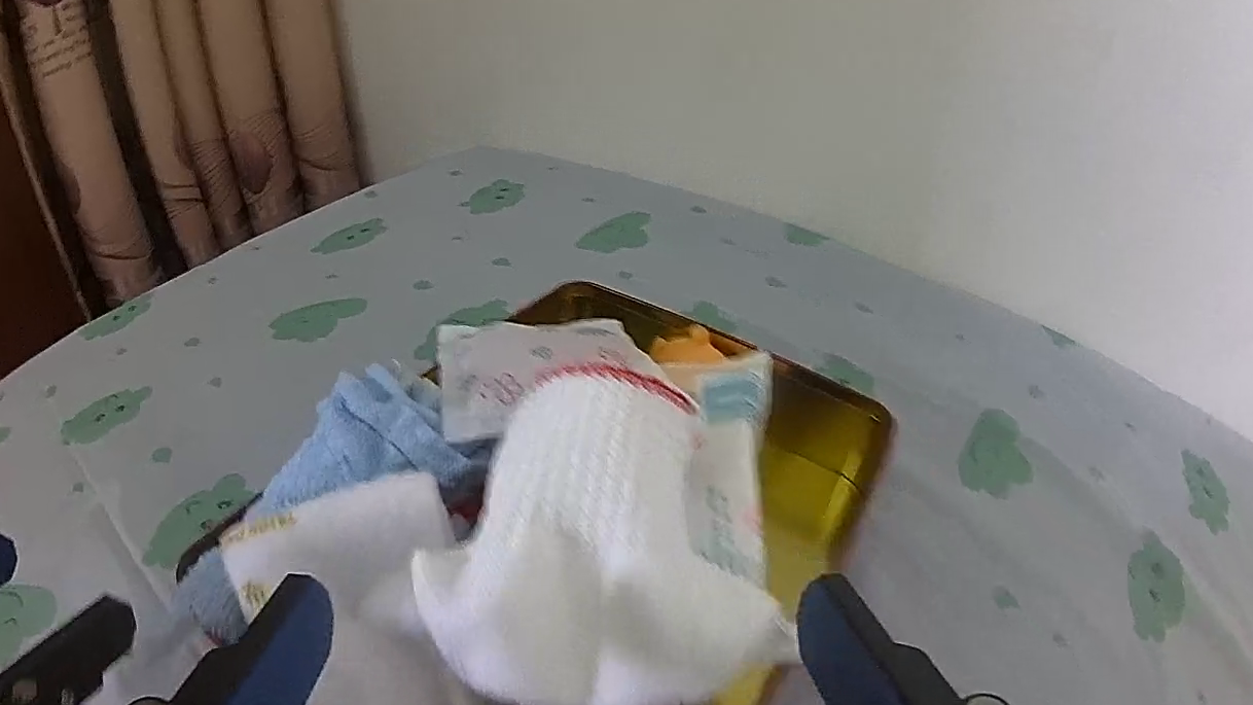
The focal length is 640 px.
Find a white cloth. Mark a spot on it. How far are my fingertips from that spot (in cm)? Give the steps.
Where the fingertips would meet: at (571, 581), depth ≈ 12.9 cm
White cloth: at (576, 609), depth ≈ 13.8 cm
Forward = object depth − fingertip depth = 13.8 − 12.9 = 0.9 cm
Right of the fingertips ≈ 0.1 cm
Down from the fingertips ≈ 0.9 cm
Distance = √(forward² + right² + down²) = √(0.9² + 0.1² + 0.9²) = 1.3 cm
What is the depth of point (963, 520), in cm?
25.8
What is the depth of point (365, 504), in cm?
16.4
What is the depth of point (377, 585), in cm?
16.5
